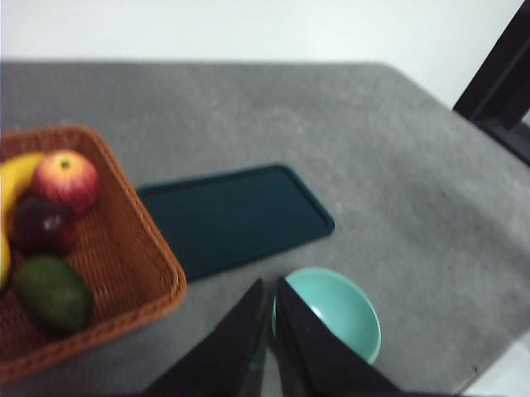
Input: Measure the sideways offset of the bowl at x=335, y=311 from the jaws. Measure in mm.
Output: Right 76 mm.
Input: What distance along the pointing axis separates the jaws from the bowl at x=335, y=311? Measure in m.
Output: 0.268 m.
